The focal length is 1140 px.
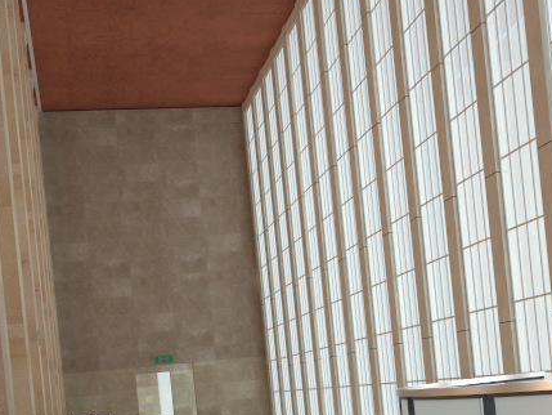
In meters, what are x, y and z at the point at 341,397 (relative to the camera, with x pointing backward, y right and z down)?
(-44.96, 2.55, 7.51)

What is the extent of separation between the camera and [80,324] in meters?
61.0

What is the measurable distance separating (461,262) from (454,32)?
228 inches

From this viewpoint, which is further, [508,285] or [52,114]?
[52,114]

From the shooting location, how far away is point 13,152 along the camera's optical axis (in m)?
27.8

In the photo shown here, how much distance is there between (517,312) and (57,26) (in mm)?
28872

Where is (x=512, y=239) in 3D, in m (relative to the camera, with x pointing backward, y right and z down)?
(-26.13, 5.46, 0.69)

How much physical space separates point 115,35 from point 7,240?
3091 cm

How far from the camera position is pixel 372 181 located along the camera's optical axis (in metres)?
38.2

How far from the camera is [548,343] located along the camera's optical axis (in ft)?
79.3

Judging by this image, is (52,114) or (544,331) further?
(52,114)

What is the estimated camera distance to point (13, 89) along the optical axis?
92.9ft

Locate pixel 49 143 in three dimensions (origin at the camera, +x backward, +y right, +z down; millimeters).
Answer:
(-62287, -11614, -3142)

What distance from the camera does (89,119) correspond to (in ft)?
206

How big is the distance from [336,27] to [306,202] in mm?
9519

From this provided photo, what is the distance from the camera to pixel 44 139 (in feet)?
204

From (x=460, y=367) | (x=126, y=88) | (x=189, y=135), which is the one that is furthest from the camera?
(x=189, y=135)

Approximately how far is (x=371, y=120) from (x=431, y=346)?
8.51m

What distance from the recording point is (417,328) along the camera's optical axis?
111ft

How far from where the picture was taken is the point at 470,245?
28.9 metres

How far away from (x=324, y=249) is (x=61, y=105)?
21.1 meters

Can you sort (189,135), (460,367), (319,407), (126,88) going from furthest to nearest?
(189,135)
(126,88)
(319,407)
(460,367)

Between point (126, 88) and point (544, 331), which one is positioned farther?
point (126, 88)
